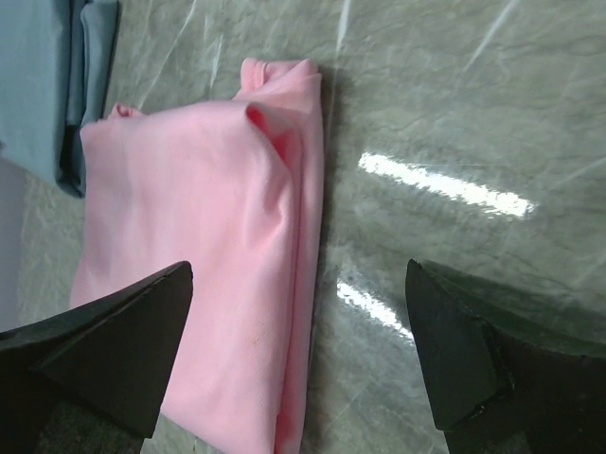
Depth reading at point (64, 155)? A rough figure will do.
~365 mm

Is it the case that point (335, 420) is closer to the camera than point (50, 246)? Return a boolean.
True

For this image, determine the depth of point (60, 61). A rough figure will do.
~339 mm

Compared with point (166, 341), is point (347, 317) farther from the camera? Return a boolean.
True

